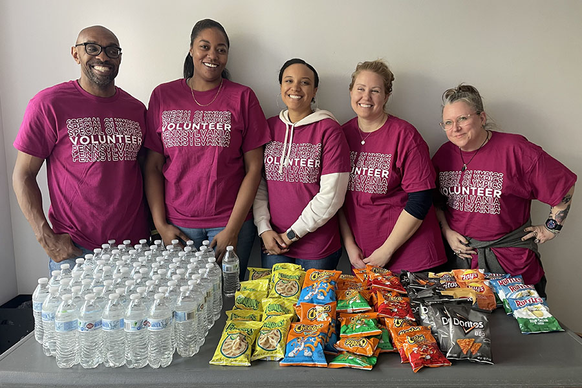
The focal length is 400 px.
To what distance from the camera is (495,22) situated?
2562 mm

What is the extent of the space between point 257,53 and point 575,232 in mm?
2475

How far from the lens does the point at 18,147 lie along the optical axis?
6.80 feet

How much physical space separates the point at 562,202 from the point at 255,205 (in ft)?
5.62

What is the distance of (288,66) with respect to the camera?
92.7 inches

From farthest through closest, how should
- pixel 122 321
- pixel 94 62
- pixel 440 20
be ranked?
1. pixel 440 20
2. pixel 94 62
3. pixel 122 321

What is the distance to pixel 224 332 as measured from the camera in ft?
4.88

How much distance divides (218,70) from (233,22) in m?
0.50

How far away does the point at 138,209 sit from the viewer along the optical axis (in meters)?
2.33

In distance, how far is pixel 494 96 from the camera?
8.65 feet

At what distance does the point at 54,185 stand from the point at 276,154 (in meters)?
1.22

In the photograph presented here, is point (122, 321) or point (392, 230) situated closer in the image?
point (122, 321)

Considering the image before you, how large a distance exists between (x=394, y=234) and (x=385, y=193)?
241 millimetres

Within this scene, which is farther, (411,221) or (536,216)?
(536,216)

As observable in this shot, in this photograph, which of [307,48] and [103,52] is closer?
[103,52]

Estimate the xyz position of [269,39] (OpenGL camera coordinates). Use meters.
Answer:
(-0.14, 1.00, -2.63)

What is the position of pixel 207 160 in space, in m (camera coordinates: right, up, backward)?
(-0.47, 0.19, -2.29)

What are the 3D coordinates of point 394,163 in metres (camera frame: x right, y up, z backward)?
(0.59, 0.17, -2.29)

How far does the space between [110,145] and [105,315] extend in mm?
1143

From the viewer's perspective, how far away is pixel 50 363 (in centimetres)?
139

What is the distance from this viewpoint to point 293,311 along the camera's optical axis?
163 cm

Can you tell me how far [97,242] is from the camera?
2.21 m

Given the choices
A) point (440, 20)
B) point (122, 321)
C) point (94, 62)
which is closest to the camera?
point (122, 321)
